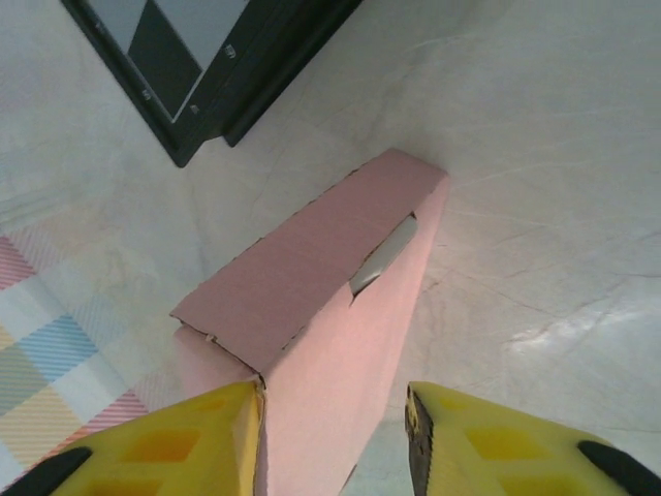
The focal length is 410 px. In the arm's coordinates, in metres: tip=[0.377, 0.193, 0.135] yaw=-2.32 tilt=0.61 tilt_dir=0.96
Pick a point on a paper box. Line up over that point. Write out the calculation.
Paper box: at (306, 314)
Spot straight below the gripper: (488, 210)
Offset right in the image ~ -0.019 m
Offset up in the image ~ 0.006 m, ignoring height (the point only appears below the landing spot because of the viewpoint)
Image right, in the arm's axes = (cos(yaw), sin(yaw)) = (cos(-2.32), sin(-2.32)) = (-0.681, -0.732)
Image up, in the arm's axes = (-sin(yaw), cos(yaw)) = (0.732, -0.681)
Move = offset right * image right + offset up * image up = -0.019 * (-0.681, -0.732) + 0.006 * (0.732, -0.681) = (0.017, 0.010) m
New position = tip + move = (0.377, 0.193) + (0.017, 0.010) = (0.394, 0.203) m
Length of the move = sqrt(0.017**2 + 0.010**2) = 0.01972 m
Lined up before the move (within 0.02 m)? 0.01972 < 0.02, so yes
